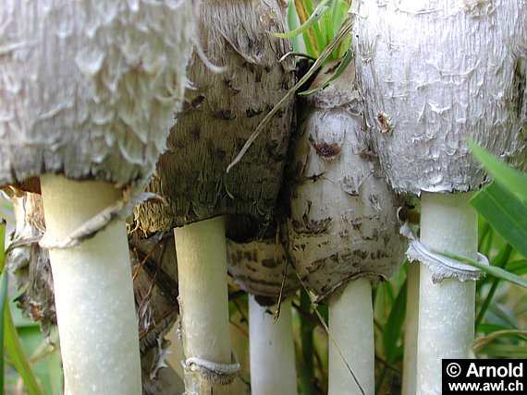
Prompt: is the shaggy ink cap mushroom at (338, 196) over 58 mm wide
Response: No.

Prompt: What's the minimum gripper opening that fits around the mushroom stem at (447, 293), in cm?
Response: Around 1.5 cm.

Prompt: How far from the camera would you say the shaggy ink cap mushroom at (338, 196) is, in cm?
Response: Around 26.5 cm.

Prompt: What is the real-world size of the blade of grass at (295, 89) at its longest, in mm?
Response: Around 57 mm.

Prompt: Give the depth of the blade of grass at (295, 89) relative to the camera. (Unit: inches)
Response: Around 9.9 in.

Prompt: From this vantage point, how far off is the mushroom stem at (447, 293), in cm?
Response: Around 25.1 cm.

